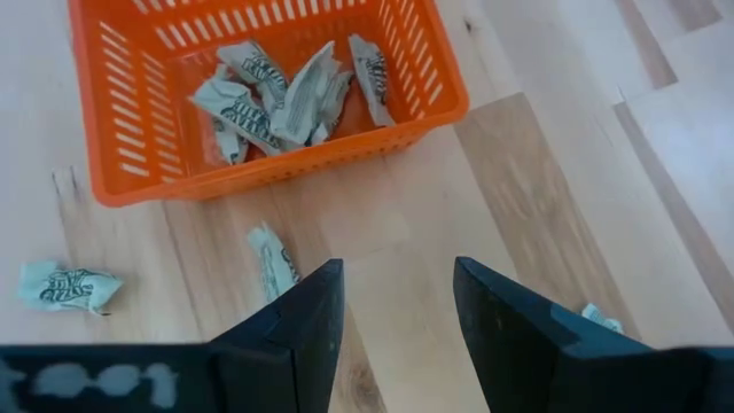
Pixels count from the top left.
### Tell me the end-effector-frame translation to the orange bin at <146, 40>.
Left by 129 millimetres, then up by 73 millimetres, then forward by 117 millimetres.

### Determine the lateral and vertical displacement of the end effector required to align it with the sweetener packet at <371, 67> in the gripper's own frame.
Left by 10 millimetres, then up by 60 millimetres.

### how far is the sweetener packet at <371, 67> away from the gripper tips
About 129 millimetres.

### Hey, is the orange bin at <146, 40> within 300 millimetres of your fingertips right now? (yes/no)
Yes.

